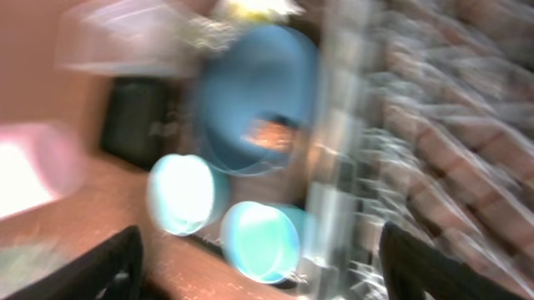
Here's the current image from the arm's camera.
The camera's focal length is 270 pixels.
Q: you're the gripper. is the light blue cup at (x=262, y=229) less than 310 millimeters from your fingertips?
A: yes
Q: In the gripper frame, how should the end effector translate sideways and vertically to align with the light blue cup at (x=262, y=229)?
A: left: 3 millimeters / down: 140 millimeters
